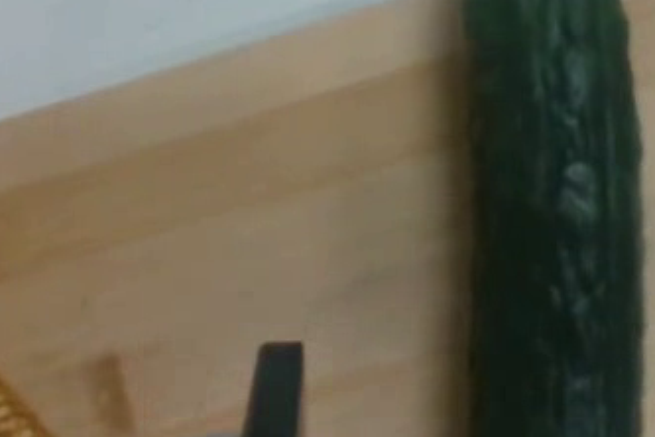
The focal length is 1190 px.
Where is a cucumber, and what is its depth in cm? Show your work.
Pixel: (553, 117)
Edges: (474, 215), (641, 212)
Size in the image = sqrt((641 - 474)^2 + (215 - 212)^2) = 167 px
Actual size: about 3.9 cm
Distance = focal length * actual size / size in the image = 1190 * 3.9 / 167 = 27.8 cm
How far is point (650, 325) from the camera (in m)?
0.290
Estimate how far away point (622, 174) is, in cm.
27.4
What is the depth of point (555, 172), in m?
0.270
